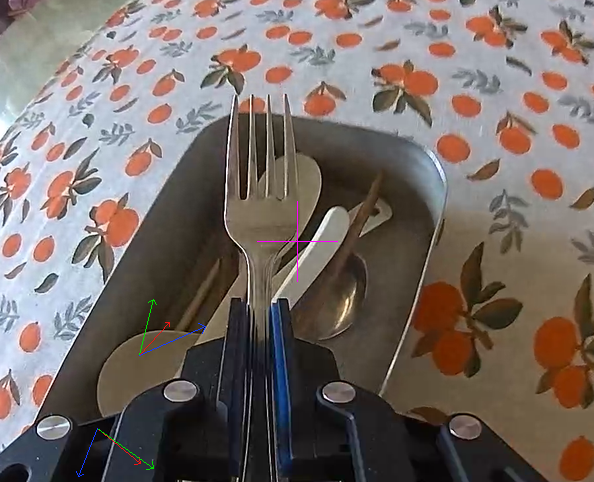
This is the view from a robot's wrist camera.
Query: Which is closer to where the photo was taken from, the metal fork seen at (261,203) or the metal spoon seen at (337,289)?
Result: metal fork
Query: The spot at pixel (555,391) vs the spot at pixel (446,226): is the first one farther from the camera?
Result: No
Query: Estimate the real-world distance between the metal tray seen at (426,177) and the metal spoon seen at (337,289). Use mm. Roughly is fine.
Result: 64
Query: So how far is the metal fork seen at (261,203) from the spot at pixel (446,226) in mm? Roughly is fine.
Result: 109
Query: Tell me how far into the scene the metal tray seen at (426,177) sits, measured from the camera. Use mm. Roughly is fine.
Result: 173
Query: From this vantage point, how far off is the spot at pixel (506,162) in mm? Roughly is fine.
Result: 215
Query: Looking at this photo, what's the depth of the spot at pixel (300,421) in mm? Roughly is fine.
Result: 76
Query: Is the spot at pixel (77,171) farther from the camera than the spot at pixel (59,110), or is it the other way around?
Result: spot at pixel (59,110)
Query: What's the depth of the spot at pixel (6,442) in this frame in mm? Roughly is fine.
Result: 185
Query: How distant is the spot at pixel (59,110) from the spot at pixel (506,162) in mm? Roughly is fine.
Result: 385
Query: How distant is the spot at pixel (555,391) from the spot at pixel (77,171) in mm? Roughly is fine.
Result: 345
